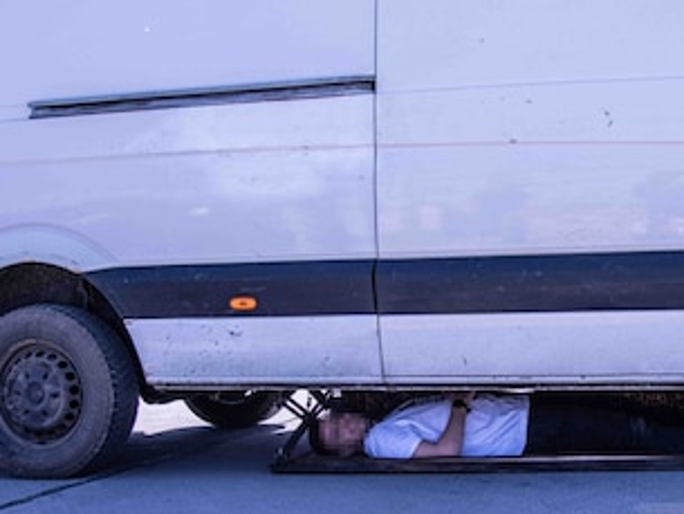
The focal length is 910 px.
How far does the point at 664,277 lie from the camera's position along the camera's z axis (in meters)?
3.18

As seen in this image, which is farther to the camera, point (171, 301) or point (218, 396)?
point (218, 396)

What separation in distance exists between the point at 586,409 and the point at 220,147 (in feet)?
6.08

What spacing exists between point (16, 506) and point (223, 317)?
3.39 ft

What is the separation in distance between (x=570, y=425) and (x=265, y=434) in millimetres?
2109

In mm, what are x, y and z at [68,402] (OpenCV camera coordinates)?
(-1141, 616, 4005)

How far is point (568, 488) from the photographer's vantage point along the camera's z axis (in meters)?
3.30

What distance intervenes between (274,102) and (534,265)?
1196mm

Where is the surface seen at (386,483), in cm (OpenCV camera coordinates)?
(18, 90, 361)

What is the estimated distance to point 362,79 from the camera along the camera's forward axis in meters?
3.52

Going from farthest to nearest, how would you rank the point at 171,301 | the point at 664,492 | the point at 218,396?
the point at 218,396
the point at 171,301
the point at 664,492

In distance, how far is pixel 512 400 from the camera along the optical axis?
388 centimetres

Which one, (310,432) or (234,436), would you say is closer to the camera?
(310,432)

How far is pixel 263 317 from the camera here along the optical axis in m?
3.65

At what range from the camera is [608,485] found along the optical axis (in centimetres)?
328

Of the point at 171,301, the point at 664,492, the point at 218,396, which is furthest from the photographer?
the point at 218,396

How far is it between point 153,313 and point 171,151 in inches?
25.8

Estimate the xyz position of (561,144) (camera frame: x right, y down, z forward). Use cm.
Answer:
(81, -41, 328)

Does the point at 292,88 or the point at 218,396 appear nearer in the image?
the point at 292,88

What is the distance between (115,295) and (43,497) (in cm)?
83

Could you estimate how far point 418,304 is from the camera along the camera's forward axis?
3449 millimetres

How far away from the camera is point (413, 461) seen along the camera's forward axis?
3.74 metres

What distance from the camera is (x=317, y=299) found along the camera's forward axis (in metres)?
3.57
